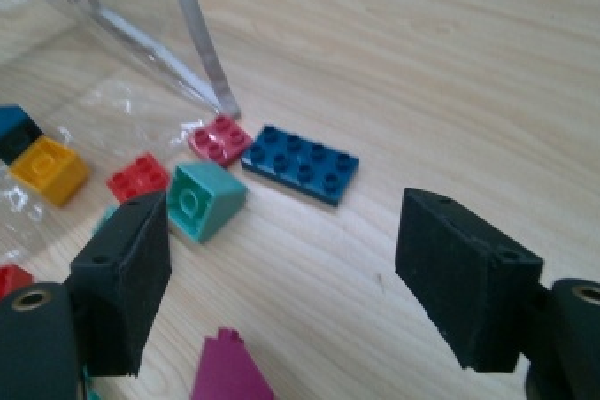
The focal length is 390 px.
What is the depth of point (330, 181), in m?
0.215
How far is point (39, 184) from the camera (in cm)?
22.9
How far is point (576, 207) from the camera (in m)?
0.200
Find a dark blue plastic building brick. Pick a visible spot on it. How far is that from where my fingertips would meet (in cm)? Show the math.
Where the fingertips would meet: at (281, 210), depth ≈ 11.2 cm
Dark blue plastic building brick: at (315, 169), depth ≈ 22.1 cm
Forward = object depth - fingertip depth = 22.1 - 11.2 = 10.9 cm
Right of the fingertips ≈ 2.9 cm
Down from the fingertips ≈ -1.7 cm
Straight-line distance = √(forward² + right² + down²) = √(10.9² + 2.9² + (-1.7)²) = 11.4 cm
